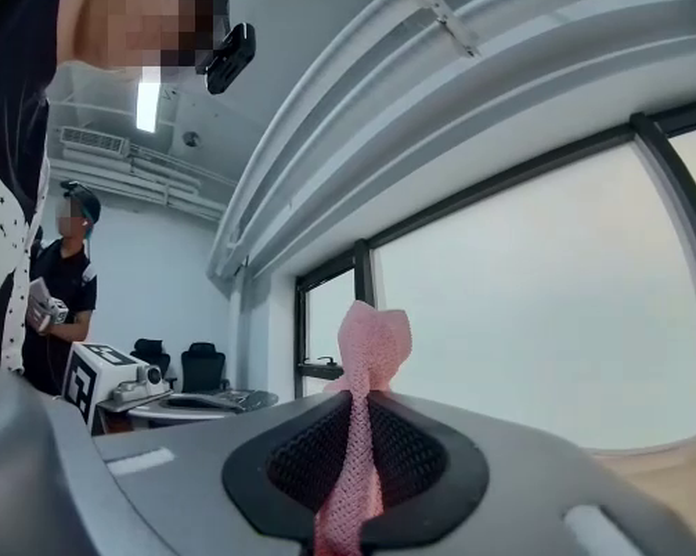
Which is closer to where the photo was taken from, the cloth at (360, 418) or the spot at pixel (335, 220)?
the cloth at (360, 418)
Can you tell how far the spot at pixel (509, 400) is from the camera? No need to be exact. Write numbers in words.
twenty-six inches
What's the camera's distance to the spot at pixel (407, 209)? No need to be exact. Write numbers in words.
forty-four inches
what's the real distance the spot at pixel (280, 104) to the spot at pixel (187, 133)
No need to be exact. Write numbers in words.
thirty-seven inches
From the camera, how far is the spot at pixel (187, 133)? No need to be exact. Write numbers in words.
sixty inches
